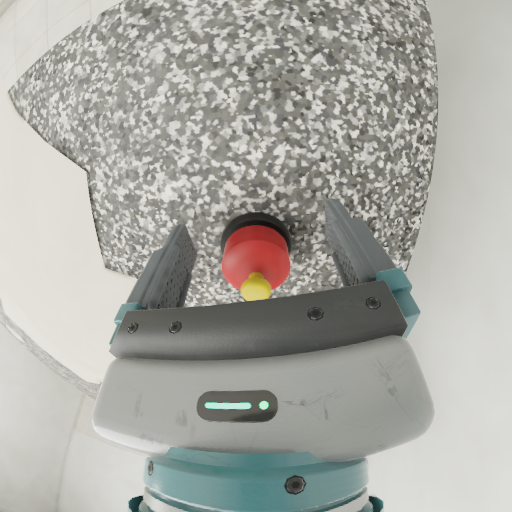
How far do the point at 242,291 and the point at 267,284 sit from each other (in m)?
0.018

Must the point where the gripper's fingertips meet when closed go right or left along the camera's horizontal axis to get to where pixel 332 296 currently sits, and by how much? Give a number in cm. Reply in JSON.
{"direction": "right", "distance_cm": 2.3}

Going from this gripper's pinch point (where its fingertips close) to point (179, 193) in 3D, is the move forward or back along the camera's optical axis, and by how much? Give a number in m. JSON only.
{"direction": "forward", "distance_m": 0.026}

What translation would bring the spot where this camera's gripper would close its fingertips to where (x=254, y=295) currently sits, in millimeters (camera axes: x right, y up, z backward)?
(-1, -47, -6)

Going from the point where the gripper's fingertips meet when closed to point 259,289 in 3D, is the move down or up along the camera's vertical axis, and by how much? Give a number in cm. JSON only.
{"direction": "down", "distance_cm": 4.2}

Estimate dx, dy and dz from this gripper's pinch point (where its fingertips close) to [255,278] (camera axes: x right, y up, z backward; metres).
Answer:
(-0.001, -0.035, -0.003)

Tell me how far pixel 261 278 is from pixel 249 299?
0.019 meters

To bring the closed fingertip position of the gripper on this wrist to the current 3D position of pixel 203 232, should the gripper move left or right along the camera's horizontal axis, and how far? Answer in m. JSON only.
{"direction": "left", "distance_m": 0.049}

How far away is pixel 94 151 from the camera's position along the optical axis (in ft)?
0.485

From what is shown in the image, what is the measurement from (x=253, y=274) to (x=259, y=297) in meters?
0.019

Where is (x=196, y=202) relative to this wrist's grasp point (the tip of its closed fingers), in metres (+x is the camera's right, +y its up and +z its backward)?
(-0.051, 0.027, -0.031)

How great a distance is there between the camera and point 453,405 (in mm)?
395

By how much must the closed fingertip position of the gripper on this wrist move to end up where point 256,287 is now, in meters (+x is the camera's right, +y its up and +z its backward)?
(0.000, -0.041, -0.001)

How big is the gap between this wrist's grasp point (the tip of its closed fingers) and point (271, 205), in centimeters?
4.3

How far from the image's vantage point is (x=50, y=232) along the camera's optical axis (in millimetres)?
193

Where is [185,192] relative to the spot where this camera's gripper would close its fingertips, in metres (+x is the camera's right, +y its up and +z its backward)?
(-0.060, 0.035, -0.025)

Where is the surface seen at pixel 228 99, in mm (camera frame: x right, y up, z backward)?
(-20, 113, -133)

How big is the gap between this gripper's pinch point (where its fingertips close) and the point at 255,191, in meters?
0.043

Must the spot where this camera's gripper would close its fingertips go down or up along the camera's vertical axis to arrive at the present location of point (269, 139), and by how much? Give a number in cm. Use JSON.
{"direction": "up", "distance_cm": 6.8}

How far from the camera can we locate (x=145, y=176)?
16.7 centimetres
